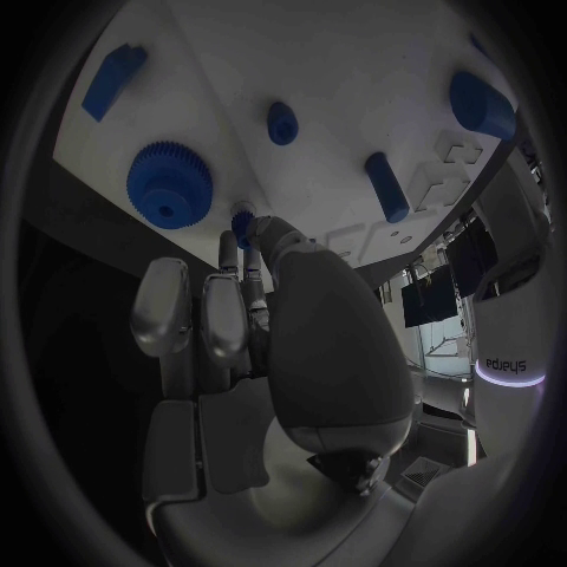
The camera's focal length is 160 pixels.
1. How big is the depth gap between the small blue peg near (242, 223) and point (225, 173)? If something is missing from the image, reply 'can't see it'.
1.3 inches
2. Which one is more in the foreground, the toothed blue gear near (169, 182) or point (415, 320)? If something is missing from the image, reply 'can't see it'.
The toothed blue gear near (169, 182)
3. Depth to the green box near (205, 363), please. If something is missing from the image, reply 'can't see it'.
can't see it
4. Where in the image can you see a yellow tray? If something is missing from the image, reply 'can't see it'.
can't see it
